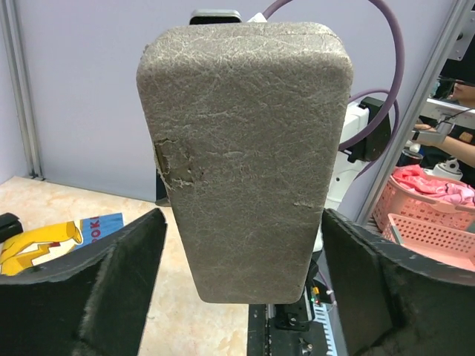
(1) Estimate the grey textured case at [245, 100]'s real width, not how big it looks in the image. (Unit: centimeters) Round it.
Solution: 6 cm.
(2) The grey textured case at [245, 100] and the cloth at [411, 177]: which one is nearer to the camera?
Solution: The grey textured case.
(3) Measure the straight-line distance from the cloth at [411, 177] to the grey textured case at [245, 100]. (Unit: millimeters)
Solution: 962 mm.
